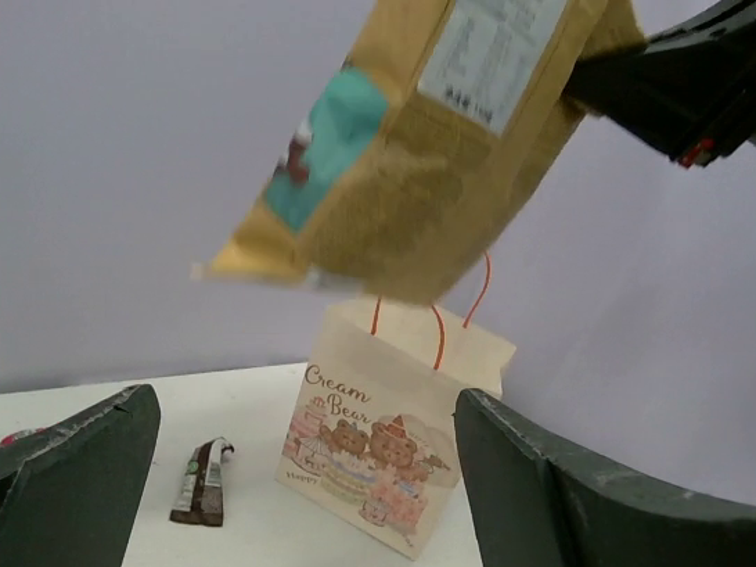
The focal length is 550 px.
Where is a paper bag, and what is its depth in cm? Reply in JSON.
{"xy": [369, 454], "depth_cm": 63.7}
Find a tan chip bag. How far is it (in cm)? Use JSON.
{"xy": [442, 121], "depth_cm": 28.2}
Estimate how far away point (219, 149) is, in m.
0.681
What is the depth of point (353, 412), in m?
0.625
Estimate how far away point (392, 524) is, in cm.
66.7
